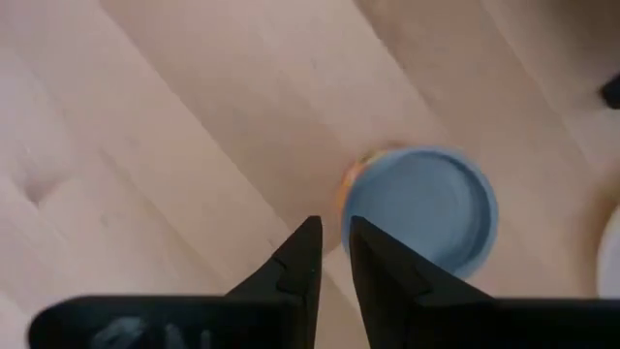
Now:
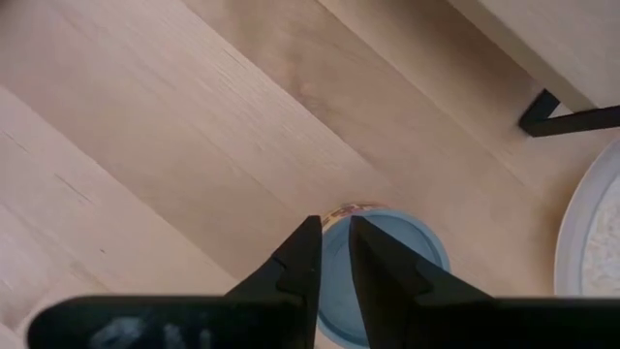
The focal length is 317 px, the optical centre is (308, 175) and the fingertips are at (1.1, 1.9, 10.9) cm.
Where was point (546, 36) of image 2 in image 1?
out of view
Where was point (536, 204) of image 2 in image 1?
[593, 184]
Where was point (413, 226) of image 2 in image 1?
[459, 165]
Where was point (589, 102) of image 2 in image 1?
out of view
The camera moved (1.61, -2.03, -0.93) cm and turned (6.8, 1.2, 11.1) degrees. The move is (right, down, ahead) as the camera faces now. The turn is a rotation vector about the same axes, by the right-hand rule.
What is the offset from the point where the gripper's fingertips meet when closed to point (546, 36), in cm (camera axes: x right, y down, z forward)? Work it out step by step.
In image 1: out of view, so can't triangulate
Depth ≈ 12.3 cm
Right of the camera ≈ 9.4 cm
Down from the camera ≈ -5.5 cm
Offset = (right, down, depth) - fingertips = (9.4, -5.5, 12.3) - (1.1, 1.9, 10.9) = (8.3, -7.4, 1.4) cm
Would the fingertips close on that exact spot? no
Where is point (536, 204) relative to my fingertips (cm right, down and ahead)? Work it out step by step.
In image 1: (593, 184)
Lens distortion: small
Corrected for the turn = (593, 184) rotated by (-6.8, -1.2, -11.1) degrees = (581, 167)
Parallax in x = 581 - 536 = 45 px
Pixels from centre = 581 - 308 = 273 px
Depth = (focal length × move right - pixels from centre × move ahead) / parallax = (317 × 1.61 - 273 × (-0.93)) / 45 = (510.37 - (-253.89)) / 45 = 764.26 / 45 = 17.0 cm
Right of the camera ≈ 12.4 cm
Down from the camera ≈ 1.6 cm
Offset = (right, down, depth) - fingertips = (12.4, 1.6, 17.0) - (1.1, 1.9, 10.9) = (11.3, -0.3, 6.1) cm
Would the fingertips close on that exact spot? no
